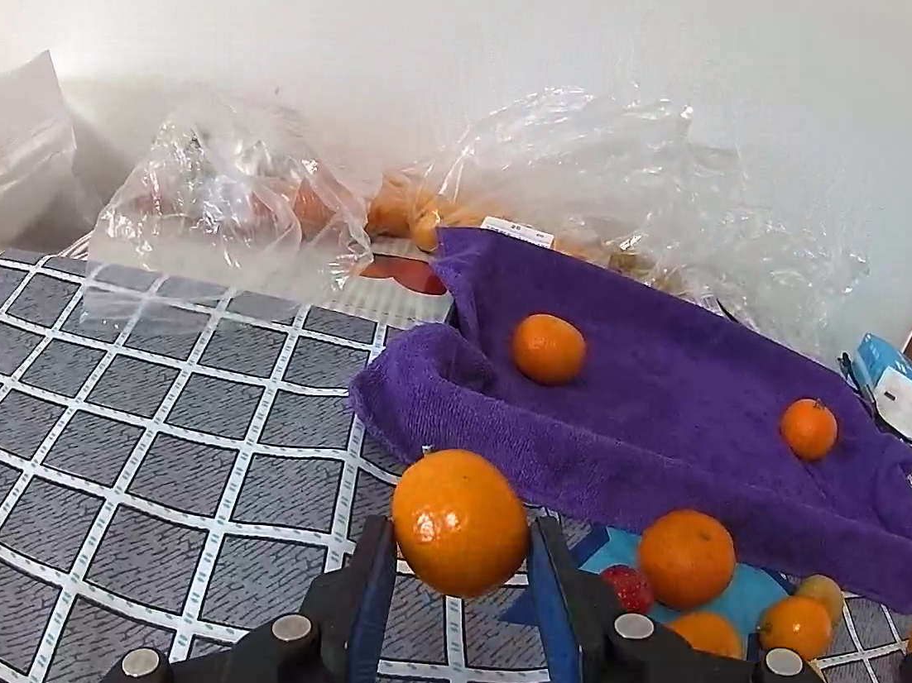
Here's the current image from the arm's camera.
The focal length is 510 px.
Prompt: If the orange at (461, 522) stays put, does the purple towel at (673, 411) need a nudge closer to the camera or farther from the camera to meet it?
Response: closer

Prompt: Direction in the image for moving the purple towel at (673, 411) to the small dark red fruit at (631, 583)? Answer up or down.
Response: down

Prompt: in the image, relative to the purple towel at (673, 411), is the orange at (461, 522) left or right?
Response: left

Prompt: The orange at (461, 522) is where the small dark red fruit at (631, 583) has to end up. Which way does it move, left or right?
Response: left

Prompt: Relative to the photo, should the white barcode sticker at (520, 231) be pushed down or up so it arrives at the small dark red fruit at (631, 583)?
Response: down

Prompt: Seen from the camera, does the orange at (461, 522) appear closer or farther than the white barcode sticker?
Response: closer

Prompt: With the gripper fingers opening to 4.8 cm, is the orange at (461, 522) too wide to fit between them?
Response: no

